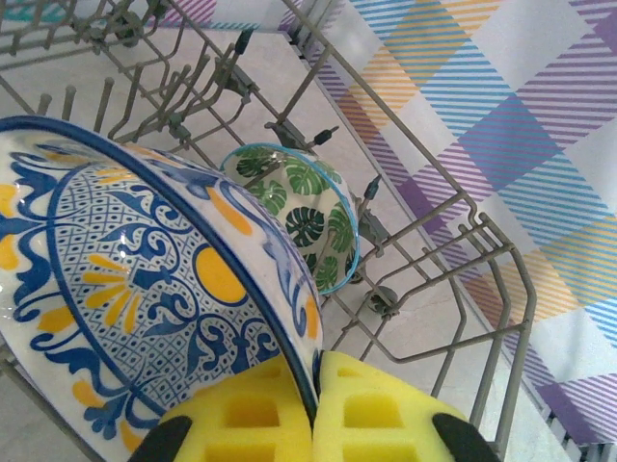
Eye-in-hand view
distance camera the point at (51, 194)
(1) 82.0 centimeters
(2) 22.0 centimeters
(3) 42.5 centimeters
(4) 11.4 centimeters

4

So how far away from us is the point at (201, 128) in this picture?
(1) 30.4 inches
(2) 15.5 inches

2

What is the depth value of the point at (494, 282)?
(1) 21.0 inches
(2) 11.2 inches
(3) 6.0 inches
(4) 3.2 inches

1

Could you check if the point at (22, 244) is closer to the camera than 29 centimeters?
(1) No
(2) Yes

2

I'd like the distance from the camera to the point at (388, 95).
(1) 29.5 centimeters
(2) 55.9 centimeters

2

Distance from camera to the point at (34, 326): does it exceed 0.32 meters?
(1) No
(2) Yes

1

